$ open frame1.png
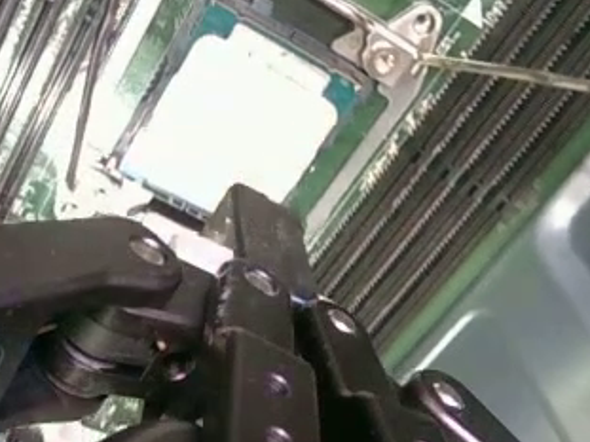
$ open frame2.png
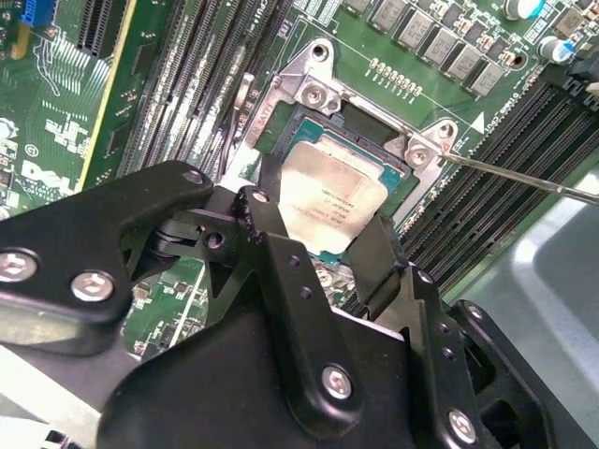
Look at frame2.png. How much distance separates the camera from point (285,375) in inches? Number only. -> 2.6
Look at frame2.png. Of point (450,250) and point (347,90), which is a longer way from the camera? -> point (450,250)
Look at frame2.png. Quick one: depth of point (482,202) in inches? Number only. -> 6.2
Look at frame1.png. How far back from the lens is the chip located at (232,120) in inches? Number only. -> 7.9
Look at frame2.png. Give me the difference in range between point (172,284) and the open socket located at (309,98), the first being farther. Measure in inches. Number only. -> 2.1
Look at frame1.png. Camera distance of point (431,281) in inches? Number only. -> 9.4
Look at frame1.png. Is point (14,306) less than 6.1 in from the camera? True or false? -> True
